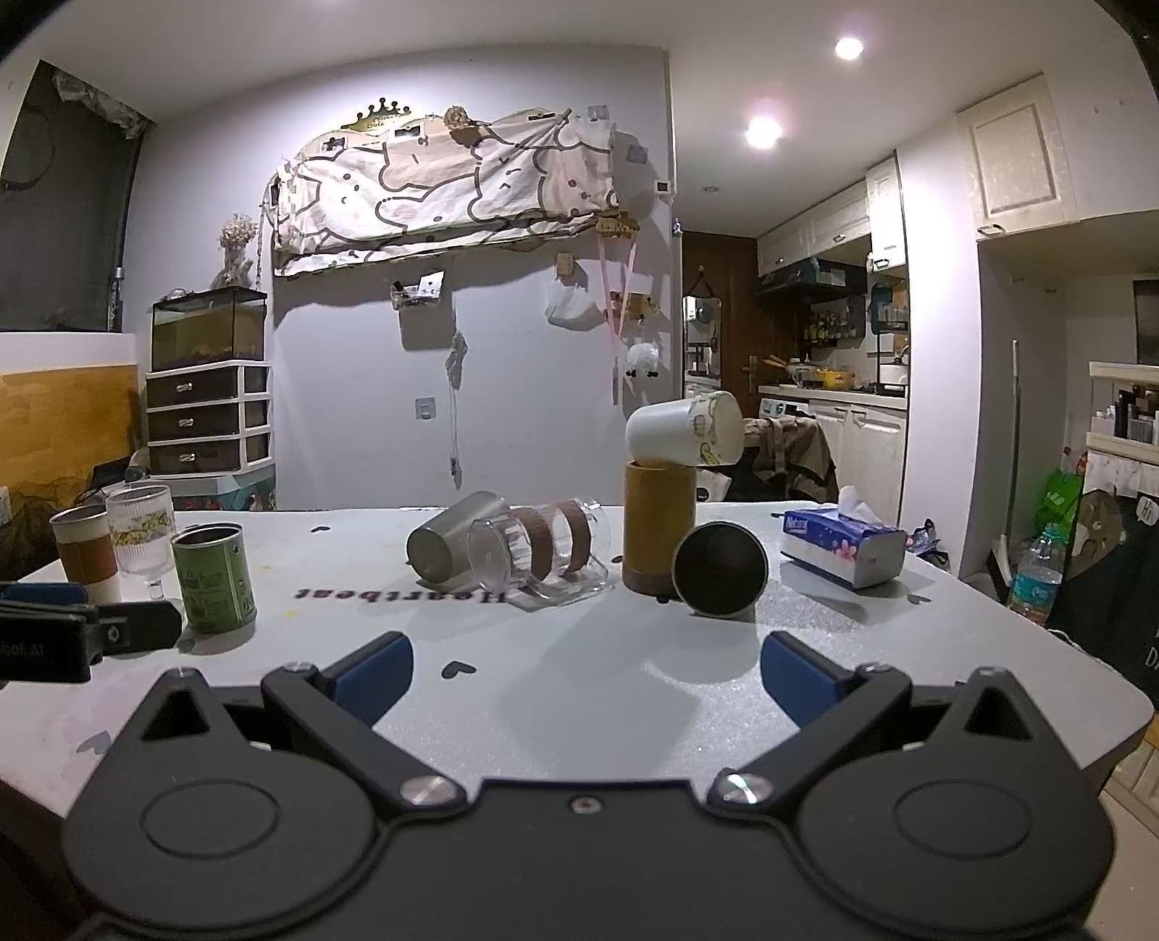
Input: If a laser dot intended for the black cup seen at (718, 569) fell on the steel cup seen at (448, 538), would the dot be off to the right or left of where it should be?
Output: left
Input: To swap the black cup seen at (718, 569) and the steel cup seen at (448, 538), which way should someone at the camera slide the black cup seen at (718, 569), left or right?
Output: left
